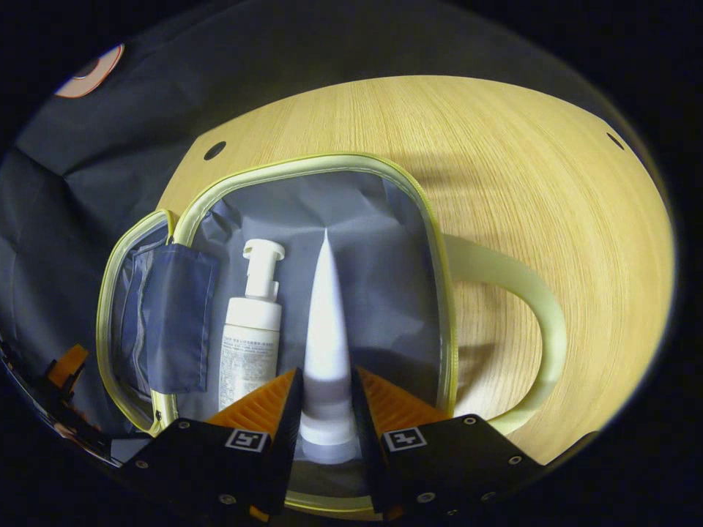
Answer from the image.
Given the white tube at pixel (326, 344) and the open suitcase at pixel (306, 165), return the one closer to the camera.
The white tube is nearer.
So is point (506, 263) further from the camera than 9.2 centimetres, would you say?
Yes
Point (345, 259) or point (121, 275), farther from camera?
Farther: point (121, 275)
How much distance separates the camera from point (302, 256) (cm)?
The camera is 19.5 centimetres from point (302, 256).
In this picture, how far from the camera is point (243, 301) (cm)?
The camera is 15.6 centimetres from point (243, 301).
